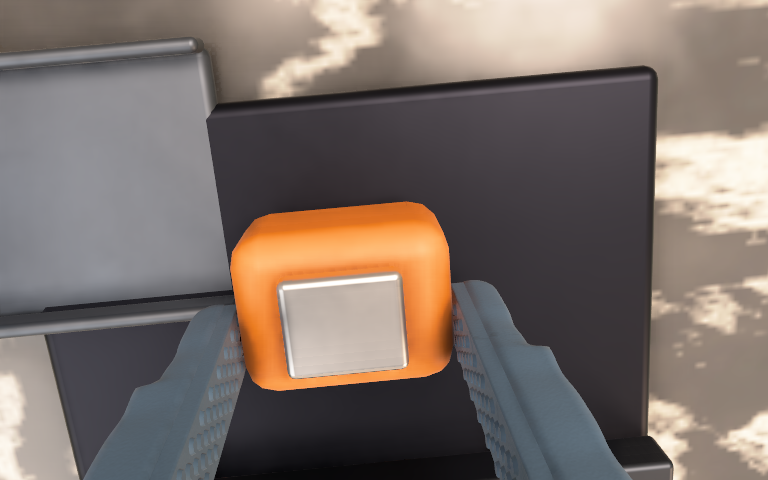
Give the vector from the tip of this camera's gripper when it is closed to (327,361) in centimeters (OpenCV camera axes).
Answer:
(-0.3, 0.6, -2.1)

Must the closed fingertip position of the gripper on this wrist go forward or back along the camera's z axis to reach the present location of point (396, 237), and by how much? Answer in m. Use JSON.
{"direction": "back", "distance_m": 0.019}

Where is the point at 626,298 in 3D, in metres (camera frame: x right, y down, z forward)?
(0.071, 0.017, 0.192)

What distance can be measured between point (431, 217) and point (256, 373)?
5.7 centimetres

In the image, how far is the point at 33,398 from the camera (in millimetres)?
201

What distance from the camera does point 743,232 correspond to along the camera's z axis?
19.6cm

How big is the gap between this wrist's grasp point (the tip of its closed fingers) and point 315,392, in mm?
40

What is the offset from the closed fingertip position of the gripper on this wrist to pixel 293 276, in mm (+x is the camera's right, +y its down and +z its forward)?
(-11, -13, -23)

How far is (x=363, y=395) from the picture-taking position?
0.645 ft

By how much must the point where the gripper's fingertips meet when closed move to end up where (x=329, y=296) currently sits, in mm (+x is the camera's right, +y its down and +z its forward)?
(-3, -9, -25)

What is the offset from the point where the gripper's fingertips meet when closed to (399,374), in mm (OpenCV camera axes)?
(13, 11, -11)

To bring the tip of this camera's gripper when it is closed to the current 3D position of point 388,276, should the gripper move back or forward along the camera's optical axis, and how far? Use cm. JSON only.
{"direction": "back", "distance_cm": 2.5}

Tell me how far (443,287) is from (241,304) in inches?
1.85

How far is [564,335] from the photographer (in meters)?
0.194

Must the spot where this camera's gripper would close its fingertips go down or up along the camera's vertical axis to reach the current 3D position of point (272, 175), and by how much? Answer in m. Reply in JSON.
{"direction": "up", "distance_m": 0.039}

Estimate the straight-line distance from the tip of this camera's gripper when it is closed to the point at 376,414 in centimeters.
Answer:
4.6

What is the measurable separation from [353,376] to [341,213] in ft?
0.132

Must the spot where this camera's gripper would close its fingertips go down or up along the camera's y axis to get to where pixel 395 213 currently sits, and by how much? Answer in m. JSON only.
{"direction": "up", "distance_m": 0.028}

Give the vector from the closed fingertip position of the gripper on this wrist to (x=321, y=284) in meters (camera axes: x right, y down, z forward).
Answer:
(-0.004, -0.012, -0.025)

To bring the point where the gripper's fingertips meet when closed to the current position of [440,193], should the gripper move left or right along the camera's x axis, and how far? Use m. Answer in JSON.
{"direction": "right", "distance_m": 0.025}
